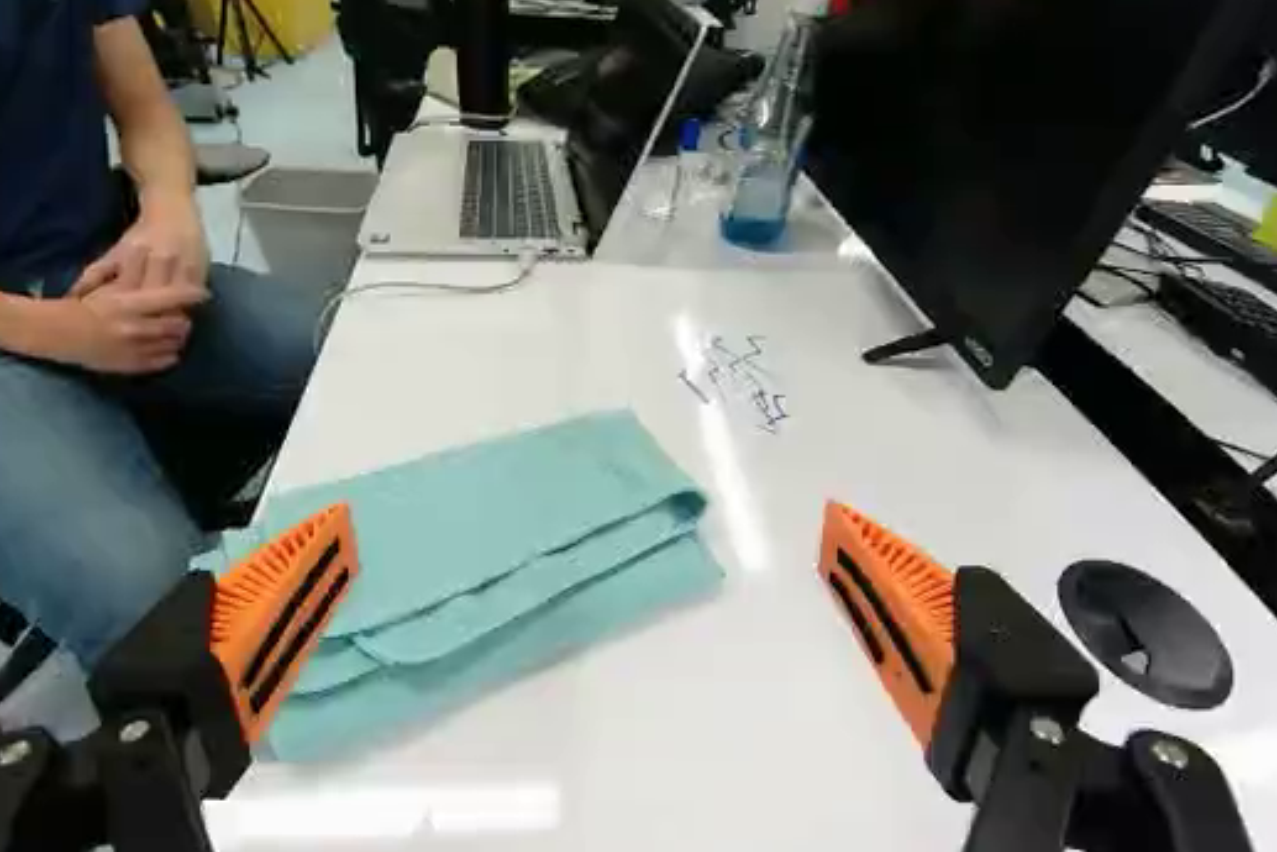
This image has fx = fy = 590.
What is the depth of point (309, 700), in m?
0.245
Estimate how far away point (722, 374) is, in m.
0.471
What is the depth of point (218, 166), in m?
0.842
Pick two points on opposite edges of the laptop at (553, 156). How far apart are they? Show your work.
True size ~ 30.2 cm
Opposite edges: (403, 255), (690, 67)
Size in pixels = sqrt((690 - 403)**2 + (255 - 67)**2) = 343 px
